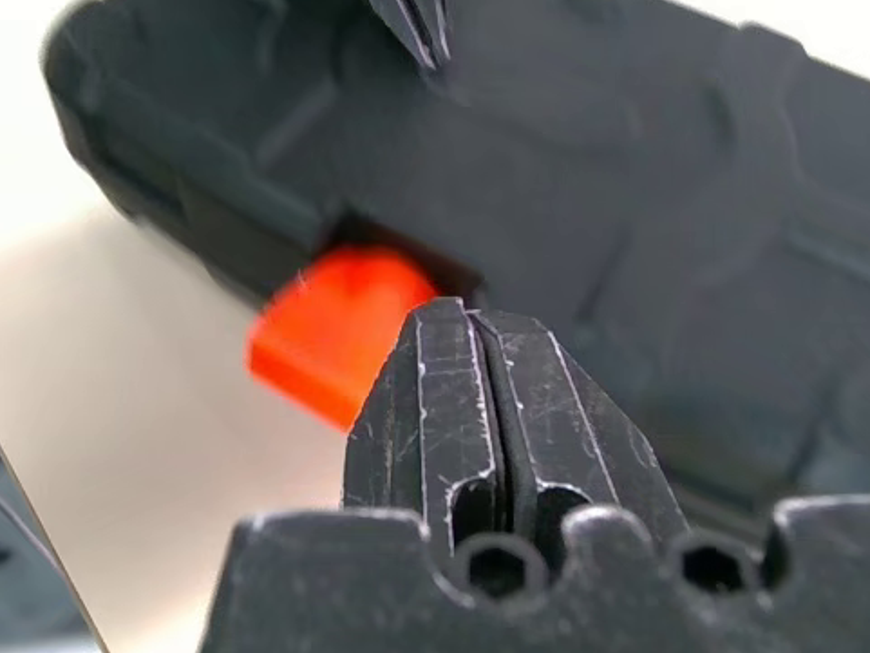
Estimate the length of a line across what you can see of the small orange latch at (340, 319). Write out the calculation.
Real size ≈ 3.7 cm
Edge pixels: (290, 394), (387, 250)
Size in pixels = sqrt((387 - 290)^2 + (394 - 250)^2) = 174 px
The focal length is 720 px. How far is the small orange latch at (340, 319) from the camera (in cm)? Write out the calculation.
Depth = focal length * real size / size in pixels = 720 * 3.7 / 174 = 15.3 cm
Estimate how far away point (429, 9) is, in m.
0.173
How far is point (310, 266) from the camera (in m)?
0.161
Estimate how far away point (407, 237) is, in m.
0.151
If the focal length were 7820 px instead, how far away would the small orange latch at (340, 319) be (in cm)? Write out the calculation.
Depth = focal length * real size / size in pixels = 7820 * 3.7 / 174 = 166.3 cm
